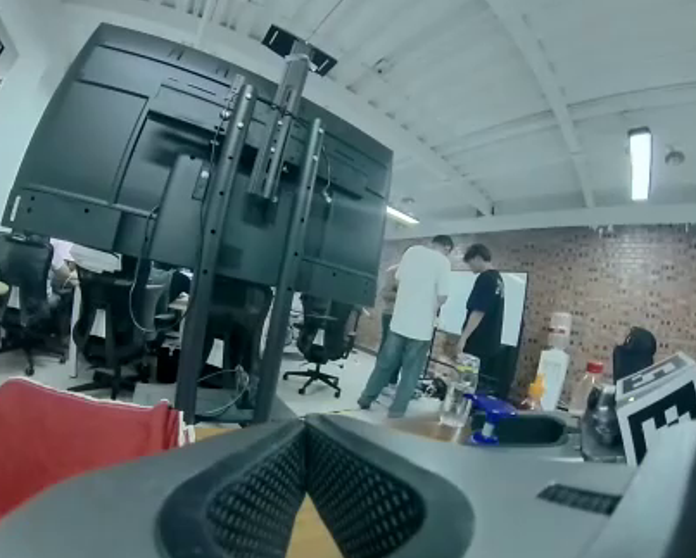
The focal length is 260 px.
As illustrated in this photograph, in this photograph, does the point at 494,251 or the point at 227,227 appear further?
the point at 494,251

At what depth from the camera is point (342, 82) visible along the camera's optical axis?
2215 millimetres

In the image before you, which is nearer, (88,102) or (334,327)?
(88,102)

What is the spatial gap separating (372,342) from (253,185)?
17.056 feet

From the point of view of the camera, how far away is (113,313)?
1265 millimetres

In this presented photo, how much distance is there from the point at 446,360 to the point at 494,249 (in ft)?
6.463

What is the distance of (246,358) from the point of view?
144.6 cm

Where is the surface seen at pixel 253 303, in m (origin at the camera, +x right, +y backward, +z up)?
(-0.540, -1.415, -0.138)

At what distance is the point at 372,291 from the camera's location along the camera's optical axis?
3.365ft

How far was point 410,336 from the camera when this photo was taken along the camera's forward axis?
7.656 feet

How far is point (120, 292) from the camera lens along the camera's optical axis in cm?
128.6

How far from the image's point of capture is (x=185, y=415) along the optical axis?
0.509m

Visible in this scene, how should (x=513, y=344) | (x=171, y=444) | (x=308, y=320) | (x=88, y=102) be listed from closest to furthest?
(x=171, y=444) < (x=88, y=102) < (x=308, y=320) < (x=513, y=344)

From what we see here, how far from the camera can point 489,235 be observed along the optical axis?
4295mm

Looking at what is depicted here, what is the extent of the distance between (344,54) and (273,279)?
225.7cm

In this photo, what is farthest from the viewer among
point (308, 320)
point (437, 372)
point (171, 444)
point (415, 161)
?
point (437, 372)

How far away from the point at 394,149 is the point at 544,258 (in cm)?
271.0

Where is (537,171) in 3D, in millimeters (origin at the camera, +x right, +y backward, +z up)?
(2565, -3070, 1414)

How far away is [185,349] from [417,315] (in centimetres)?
207.5

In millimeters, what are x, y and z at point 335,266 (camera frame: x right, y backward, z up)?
(-41, -909, 42)

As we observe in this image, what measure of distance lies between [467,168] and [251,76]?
11.274 feet

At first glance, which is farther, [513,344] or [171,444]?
[513,344]

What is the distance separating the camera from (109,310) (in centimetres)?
124.4
